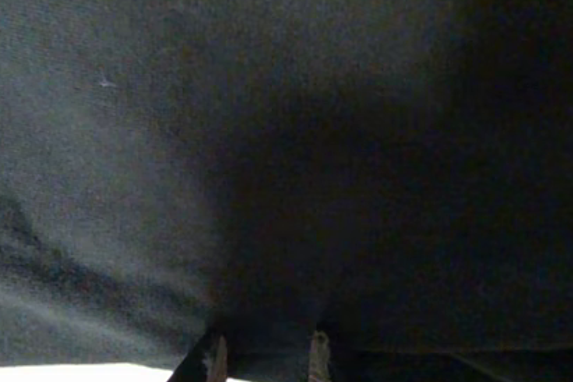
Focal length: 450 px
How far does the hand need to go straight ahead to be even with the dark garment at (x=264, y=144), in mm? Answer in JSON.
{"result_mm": 6}

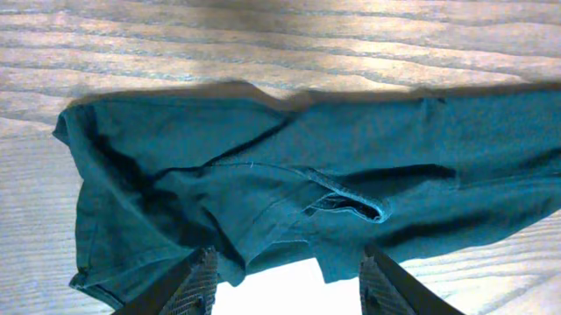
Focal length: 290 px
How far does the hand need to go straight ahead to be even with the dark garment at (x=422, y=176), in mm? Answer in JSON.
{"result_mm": 126}

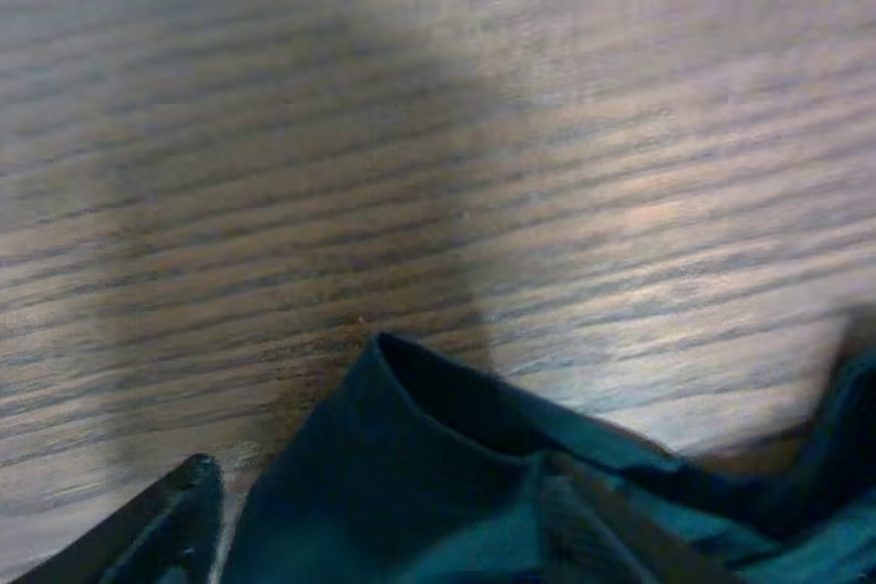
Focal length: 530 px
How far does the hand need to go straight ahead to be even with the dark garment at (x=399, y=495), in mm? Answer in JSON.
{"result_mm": 10}

